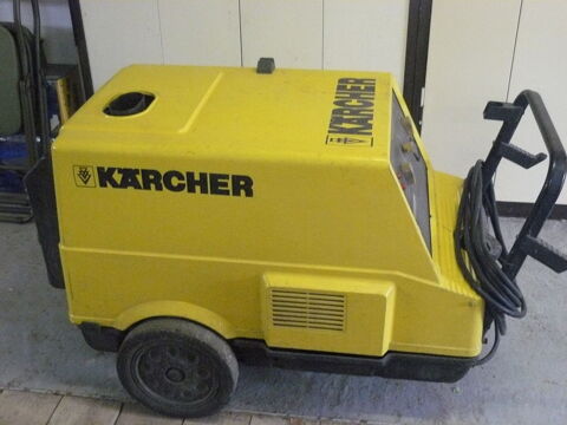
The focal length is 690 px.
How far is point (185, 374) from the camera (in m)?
1.74
